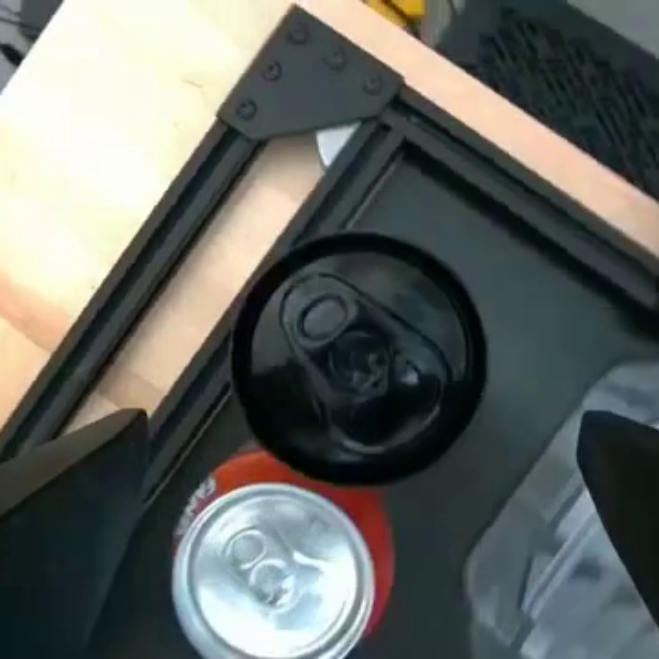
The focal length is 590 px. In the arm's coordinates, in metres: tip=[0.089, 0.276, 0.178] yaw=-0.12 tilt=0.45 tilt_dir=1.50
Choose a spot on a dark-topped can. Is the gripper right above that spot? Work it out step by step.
Dark-topped can: pixel (359, 363)
Spot straight below the gripper: (359, 432)
Offset right in the picture ≈ 0.000 m
Offset up in the picture ≈ 0.014 m
Picture right, in the arm's axes = (cos(yaw), sin(yaw)) = (cos(-0.12), sin(-0.12)) = (0.993, -0.120)
Picture up, in the arm's axes = (-sin(yaw), cos(yaw)) = (0.120, 0.993)
Move = offset right × picture right + offset up × picture up = 0.000 × (0.993, -0.120) + 0.014 × (0.120, 0.993) = (0.002, 0.014) m
New position = tip + move = (0.089, 0.276) + (0.002, 0.014) = (0.091, 0.290) m
Distance to move = √(0.002² + 0.014²) = 0.014 m
Lined up (within 0.02 m)? 0.014 < 0.02, so yes
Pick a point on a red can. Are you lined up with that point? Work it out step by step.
Red can: pixel (266, 561)
Spot straight below the gripper: (359, 432)
Offset right in the picture ≈ -0.024 m
Offset up in the picture ≈ -0.037 m
Picture right, in the arm's axes = (cos(yaw), sin(yaw)) = (cos(-0.12), sin(-0.12)) = (0.993, -0.120)
Picture up, in the arm's axes = (-sin(yaw), cos(yaw)) = (0.120, 0.993)
Move = offset right × picture right + offset up × picture up = -0.024 × (0.993, -0.120) + (-0.037) × (0.120, 0.993) = (-0.028, -0.034) m
New position = tip + move = (0.089, 0.276) + (-0.028, -0.034) = (0.061, 0.242) m
Distance to move = √((-0.028)² + (-0.034)²) = 0.044 m
Lined up (within 0.02 m)? 0.044 ≥ 0.02, so no
